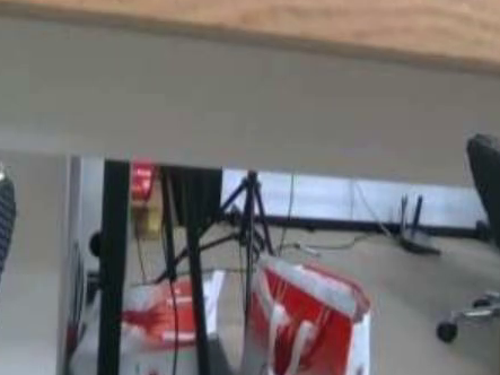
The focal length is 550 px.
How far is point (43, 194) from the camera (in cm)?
80.1
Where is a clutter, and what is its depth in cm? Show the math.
Pixel: (306, 362)
Endpoints: (242, 367), (370, 372)
Apparent size = sqrt((370 - 242)**2 + (372 - 367)**2) = 128 px
Real size ~ 31.2 cm
Depth = focal length * real size / apparent size = 550 * 31.2 / 128 = 134.1 cm
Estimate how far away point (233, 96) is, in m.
0.251
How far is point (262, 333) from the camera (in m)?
1.335
